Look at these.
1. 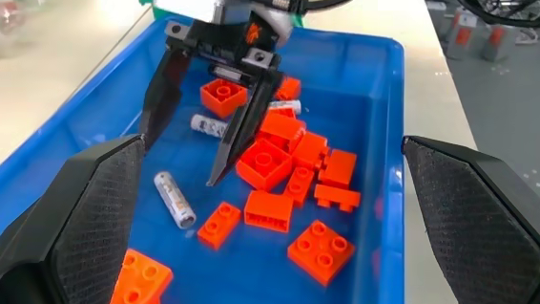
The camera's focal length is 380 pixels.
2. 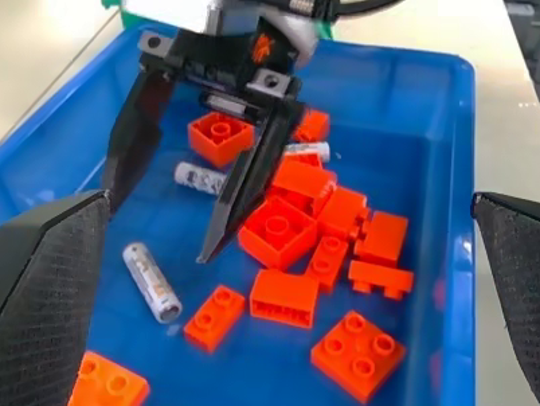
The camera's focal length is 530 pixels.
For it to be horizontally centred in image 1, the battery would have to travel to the right.
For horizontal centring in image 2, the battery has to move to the right.
